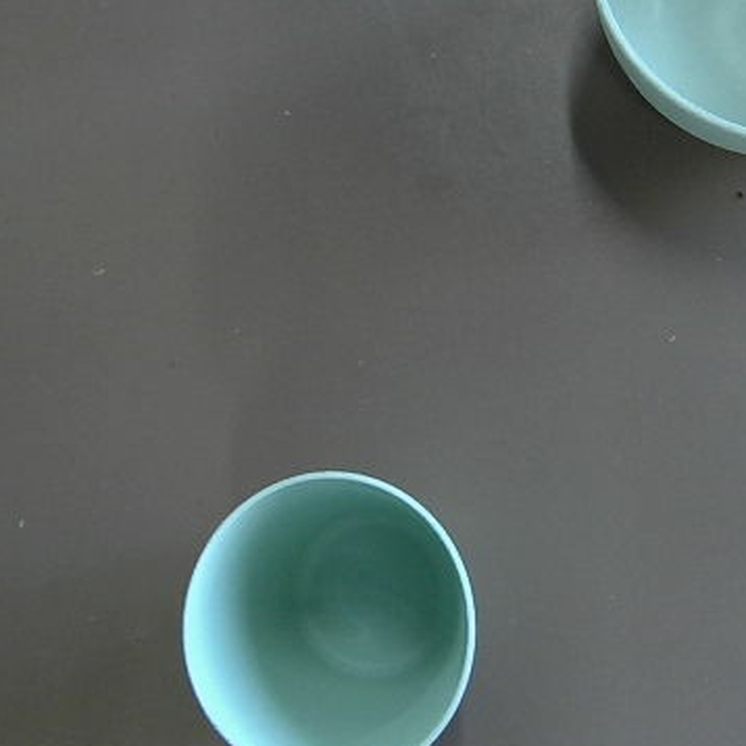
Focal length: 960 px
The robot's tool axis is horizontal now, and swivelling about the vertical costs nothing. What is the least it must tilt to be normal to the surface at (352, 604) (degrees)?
88
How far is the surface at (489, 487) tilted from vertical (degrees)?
90
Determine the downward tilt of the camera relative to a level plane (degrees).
79
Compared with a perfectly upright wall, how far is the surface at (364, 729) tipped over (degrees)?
5
